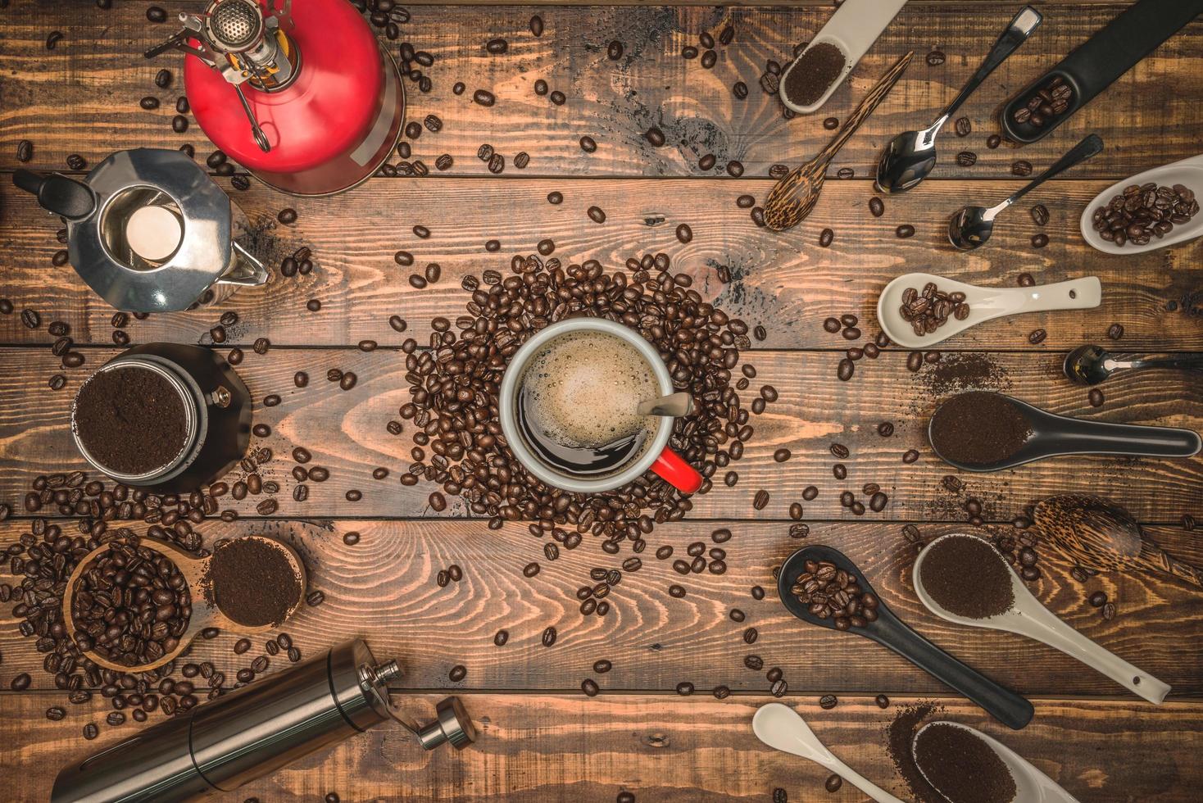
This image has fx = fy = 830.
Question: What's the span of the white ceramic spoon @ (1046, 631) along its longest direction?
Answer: 0.138 meters

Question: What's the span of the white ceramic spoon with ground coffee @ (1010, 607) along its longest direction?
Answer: 0.138 meters

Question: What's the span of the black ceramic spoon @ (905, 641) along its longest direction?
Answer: 0.144 meters

